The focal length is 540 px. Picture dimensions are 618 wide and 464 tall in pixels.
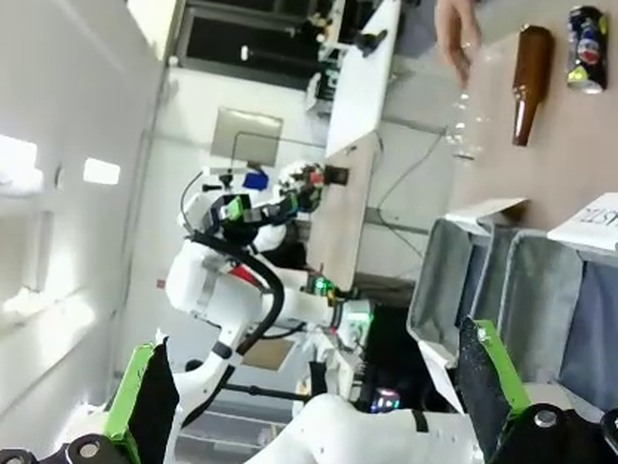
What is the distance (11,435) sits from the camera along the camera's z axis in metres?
2.836

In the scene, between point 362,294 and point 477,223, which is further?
point 362,294

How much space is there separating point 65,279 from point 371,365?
2540 mm

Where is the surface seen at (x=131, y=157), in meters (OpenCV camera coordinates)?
(-1.648, -0.684, 4.808)

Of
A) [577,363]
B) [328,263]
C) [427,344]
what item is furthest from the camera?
[328,263]

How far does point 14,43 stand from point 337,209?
180.6 centimetres

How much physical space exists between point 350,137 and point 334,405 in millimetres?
1600

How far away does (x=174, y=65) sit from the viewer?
524.4 cm

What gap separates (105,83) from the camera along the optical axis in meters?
3.793

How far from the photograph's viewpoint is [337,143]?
2531 mm

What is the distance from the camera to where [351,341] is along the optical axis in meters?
2.020

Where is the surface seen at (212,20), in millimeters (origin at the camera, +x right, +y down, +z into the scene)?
(-983, -2179, 5220)

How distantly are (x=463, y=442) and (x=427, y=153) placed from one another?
91.93 inches

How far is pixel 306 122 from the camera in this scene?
545.8 centimetres

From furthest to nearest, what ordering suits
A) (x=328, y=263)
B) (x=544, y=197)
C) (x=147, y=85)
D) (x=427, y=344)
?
(x=147, y=85), (x=328, y=263), (x=427, y=344), (x=544, y=197)

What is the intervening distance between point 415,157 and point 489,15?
3.687ft

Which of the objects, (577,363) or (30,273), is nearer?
(577,363)

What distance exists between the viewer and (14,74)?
2397 millimetres

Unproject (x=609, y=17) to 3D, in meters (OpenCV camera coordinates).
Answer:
(0.413, -0.289, 0.618)

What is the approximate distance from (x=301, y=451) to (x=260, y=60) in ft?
16.276

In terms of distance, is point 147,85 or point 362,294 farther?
point 147,85

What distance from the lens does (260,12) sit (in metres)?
5.247

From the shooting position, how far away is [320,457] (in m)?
0.871
